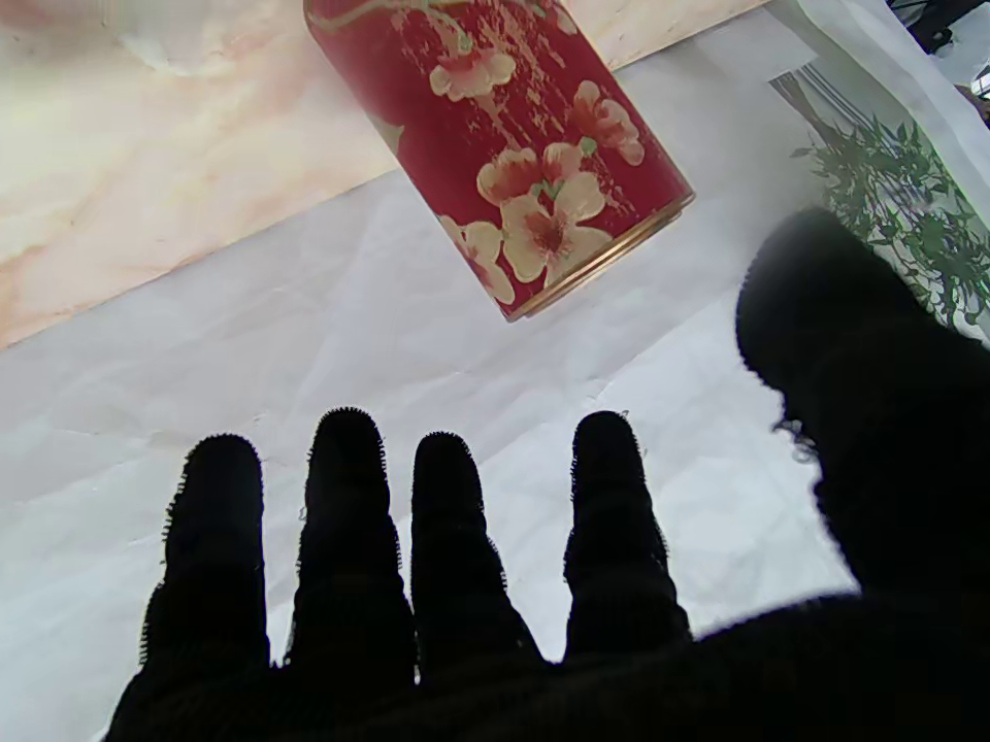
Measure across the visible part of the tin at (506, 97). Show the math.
Actual size ≈ 8.6 cm
Endpoints: (403, 169), (588, 42)
Size in the image = √((588 - 403)² + (169 - 42)²) = 224 px
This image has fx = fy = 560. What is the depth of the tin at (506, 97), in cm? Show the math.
Distance from the camera = focal length × actual size / size in the image = 560 × 8.6 / 224 = 21.5 cm
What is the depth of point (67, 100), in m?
0.220
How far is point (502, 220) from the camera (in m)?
0.216
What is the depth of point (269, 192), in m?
0.373
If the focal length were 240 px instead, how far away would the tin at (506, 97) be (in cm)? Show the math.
Distance from the camera = focal length × actual size / size in the image = 240 × 8.6 / 224 = 9.2 cm
